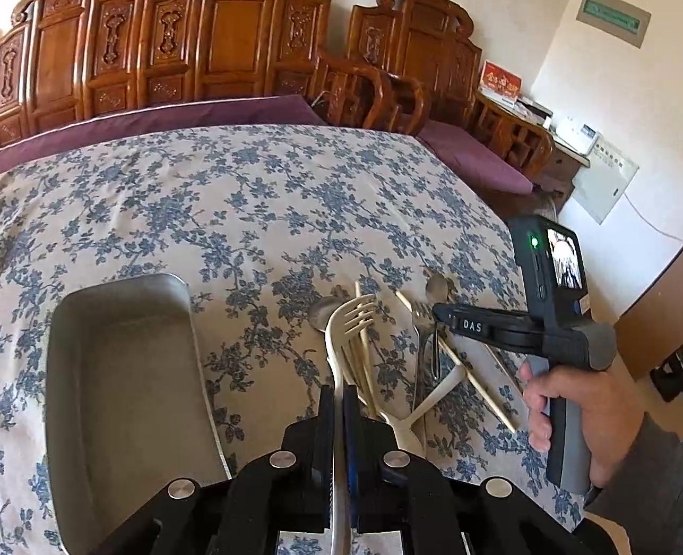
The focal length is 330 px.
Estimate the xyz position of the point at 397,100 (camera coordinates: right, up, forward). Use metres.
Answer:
(0.173, 0.556, 0.901)

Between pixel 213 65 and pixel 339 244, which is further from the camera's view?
pixel 213 65

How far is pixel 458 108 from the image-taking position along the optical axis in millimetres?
1415

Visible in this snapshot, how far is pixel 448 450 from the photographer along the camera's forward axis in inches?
9.48

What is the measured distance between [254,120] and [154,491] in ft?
3.217

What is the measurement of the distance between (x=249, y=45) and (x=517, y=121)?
1.136 m

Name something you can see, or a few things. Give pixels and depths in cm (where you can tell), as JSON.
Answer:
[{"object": "white plastic fork", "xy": [347, 325]}, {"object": "metal tray", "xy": [122, 378], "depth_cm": 21.5}]

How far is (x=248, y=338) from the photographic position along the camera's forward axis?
0.905 ft

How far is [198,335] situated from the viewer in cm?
26.5

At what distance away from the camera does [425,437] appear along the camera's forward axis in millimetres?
246

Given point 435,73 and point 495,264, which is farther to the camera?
point 435,73

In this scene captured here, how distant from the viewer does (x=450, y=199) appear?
56.2 cm

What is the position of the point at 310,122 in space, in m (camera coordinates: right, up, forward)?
(-0.098, 0.500, 0.964)

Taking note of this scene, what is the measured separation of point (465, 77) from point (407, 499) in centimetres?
176.4

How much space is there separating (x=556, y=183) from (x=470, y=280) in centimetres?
146.9

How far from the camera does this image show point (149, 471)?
6.84 inches

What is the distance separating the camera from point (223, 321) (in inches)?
11.07

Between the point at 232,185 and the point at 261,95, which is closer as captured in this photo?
the point at 232,185
